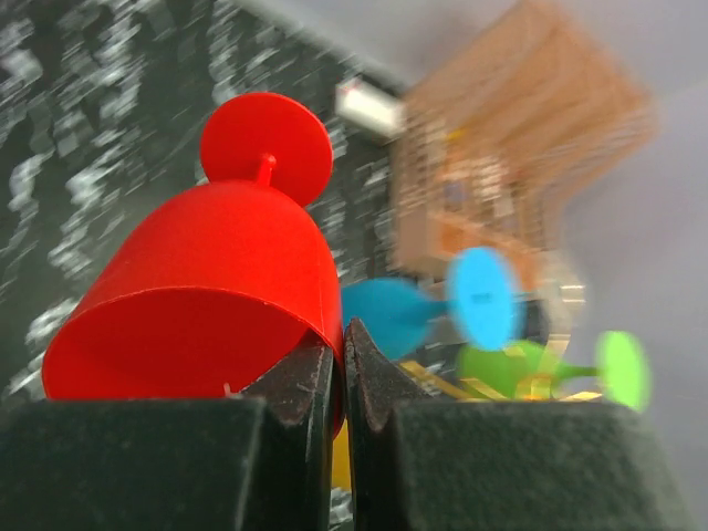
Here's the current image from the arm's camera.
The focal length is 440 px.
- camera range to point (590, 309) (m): 0.856
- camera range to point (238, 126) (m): 0.230
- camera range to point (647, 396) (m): 0.746
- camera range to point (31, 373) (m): 0.392
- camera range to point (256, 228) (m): 0.128
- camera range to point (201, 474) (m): 0.030
